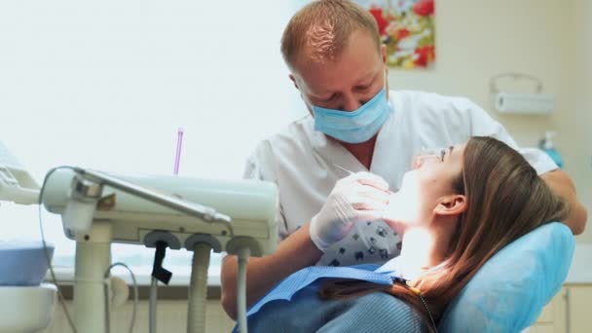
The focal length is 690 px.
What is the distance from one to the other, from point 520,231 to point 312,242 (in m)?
0.43

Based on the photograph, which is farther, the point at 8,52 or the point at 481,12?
the point at 481,12

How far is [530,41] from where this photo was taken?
3.46m

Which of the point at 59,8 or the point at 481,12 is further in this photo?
the point at 481,12

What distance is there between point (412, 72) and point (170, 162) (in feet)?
4.02

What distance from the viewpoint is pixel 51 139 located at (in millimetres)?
2805

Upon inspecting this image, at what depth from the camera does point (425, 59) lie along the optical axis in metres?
3.29

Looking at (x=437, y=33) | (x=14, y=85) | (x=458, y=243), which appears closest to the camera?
(x=458, y=243)

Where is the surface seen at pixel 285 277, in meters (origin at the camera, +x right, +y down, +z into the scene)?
(-0.02, 0.25, 1.55)

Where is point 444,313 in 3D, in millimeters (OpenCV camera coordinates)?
(282, 278, 1312)

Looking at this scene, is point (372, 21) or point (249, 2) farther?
point (249, 2)

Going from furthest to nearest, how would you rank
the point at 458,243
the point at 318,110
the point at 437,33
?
1. the point at 437,33
2. the point at 318,110
3. the point at 458,243

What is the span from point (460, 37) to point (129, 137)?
166 cm

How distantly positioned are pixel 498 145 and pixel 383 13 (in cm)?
187

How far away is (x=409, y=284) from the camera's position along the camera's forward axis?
54.9 inches

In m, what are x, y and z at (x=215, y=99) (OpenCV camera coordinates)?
(-0.35, -0.29, 2.99)

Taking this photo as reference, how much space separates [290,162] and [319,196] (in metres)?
0.12

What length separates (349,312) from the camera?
4.19ft

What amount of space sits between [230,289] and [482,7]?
7.79ft

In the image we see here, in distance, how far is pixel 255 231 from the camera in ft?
3.35

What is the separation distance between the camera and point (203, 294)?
1.06 metres

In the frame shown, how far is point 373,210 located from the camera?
1.47m

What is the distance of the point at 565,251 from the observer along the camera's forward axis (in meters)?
1.28
